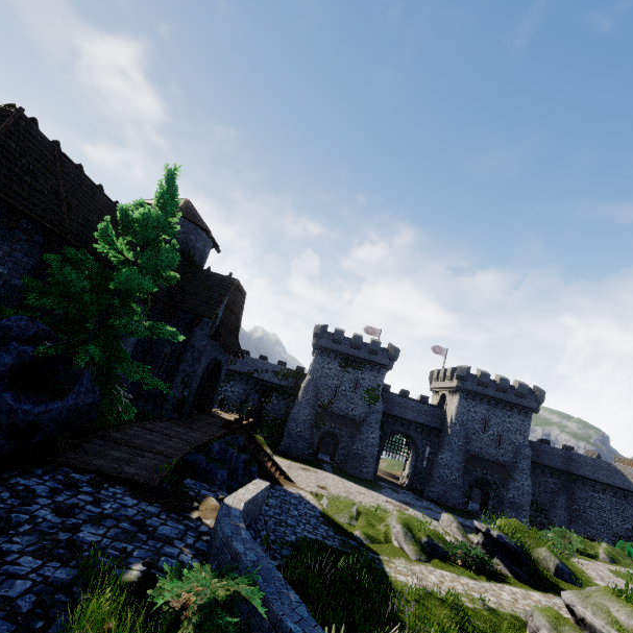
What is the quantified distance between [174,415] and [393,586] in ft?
43.0

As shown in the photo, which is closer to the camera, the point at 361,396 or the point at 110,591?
the point at 110,591

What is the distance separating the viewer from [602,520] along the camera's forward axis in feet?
127

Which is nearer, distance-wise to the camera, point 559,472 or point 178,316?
point 178,316

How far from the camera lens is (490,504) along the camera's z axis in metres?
41.1

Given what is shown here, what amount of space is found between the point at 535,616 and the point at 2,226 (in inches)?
724

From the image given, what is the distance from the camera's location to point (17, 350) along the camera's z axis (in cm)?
723

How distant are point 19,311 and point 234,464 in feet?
32.4

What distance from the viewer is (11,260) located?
9848 mm

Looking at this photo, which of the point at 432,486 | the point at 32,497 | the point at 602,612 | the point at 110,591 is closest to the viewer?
the point at 110,591

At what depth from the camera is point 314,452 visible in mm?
41927

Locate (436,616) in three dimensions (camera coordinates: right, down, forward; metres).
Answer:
(3.75, 9.42, 10.26)

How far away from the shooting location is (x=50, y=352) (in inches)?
314

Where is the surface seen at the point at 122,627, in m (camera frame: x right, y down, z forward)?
(-2.26, 3.62, 3.78)

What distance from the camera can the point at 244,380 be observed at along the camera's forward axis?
46.9 metres

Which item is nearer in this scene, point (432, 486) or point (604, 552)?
point (604, 552)

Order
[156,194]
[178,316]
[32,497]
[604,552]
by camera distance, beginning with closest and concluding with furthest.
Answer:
[32,497], [156,194], [178,316], [604,552]

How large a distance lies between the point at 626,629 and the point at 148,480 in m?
12.1

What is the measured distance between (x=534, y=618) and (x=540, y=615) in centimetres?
22

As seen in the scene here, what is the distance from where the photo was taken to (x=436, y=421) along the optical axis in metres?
46.0

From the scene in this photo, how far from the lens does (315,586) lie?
31.8 feet

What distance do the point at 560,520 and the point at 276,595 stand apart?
171 feet

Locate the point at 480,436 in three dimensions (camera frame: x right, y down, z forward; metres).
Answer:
(21.15, 15.62, 42.99)
